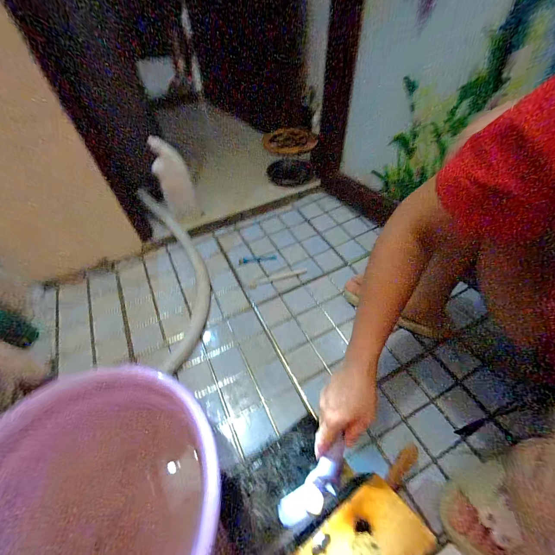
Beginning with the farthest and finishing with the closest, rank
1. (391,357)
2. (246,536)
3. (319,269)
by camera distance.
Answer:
(319,269) → (391,357) → (246,536)

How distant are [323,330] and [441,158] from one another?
0.47 metres

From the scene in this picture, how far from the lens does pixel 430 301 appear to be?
0.59m

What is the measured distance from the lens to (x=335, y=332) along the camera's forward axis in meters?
0.62

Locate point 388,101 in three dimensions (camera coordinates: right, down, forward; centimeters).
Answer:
(24.8, -39.4, 59.0)

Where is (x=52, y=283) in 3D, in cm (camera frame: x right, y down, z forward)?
(-55.0, 1.4, 64.4)

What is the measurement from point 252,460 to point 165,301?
1.385 feet

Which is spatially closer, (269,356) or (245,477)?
(245,477)

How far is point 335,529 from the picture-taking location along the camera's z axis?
0.32m

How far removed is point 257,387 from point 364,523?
283 millimetres

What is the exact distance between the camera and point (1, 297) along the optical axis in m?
0.57

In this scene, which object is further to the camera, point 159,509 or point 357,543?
point 159,509

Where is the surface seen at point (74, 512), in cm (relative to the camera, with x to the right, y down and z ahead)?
(-29.5, 34.3, 38.4)

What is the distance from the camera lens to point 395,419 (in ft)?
1.69

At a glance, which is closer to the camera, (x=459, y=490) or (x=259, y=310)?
(x=459, y=490)

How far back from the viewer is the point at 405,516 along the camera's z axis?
0.33 meters

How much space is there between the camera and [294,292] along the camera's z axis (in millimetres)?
692

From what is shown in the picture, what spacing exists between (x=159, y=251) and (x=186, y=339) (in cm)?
30.8

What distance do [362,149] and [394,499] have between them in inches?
28.73

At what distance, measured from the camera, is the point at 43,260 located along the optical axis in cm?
63.2

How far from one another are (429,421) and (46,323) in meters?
0.86

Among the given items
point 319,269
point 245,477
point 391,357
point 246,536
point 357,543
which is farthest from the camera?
point 319,269

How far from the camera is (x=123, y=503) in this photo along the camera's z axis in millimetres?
408
